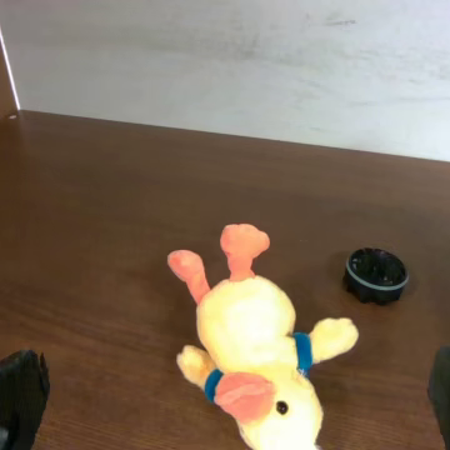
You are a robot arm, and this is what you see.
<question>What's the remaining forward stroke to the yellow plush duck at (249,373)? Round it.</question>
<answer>10 cm</answer>
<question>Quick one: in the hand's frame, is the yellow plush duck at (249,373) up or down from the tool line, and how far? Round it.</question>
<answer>10 cm down</answer>
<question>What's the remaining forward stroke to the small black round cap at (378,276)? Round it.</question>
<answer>23 cm</answer>
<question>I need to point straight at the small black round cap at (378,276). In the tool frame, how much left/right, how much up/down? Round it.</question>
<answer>12 cm to the right, 12 cm down</answer>
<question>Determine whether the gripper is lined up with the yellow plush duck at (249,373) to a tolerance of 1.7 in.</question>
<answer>No</answer>
